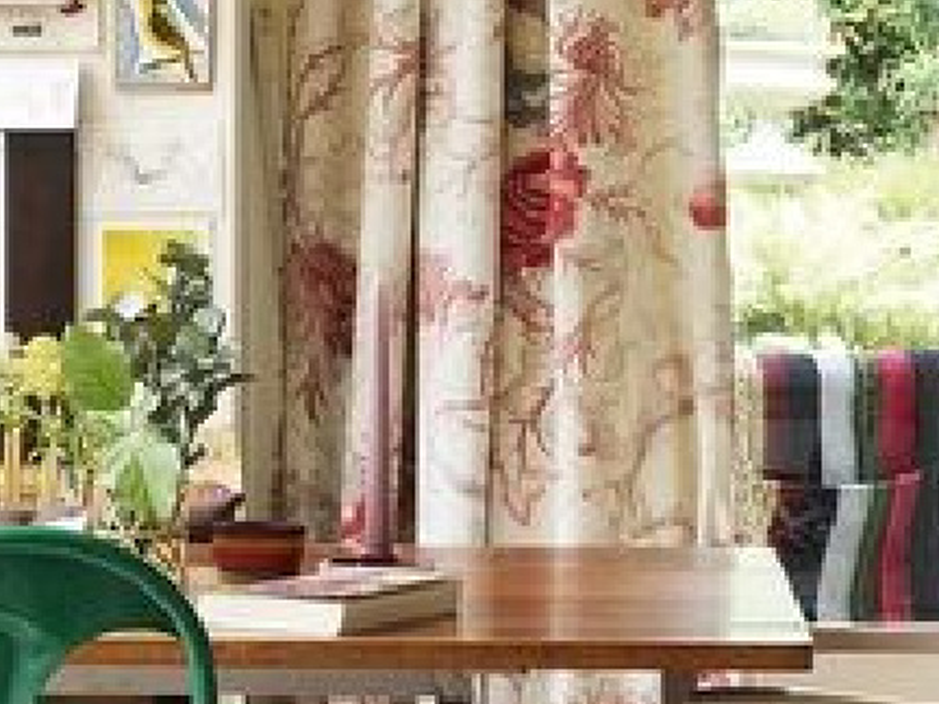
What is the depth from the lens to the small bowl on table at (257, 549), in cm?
398.6
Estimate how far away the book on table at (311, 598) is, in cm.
368.8
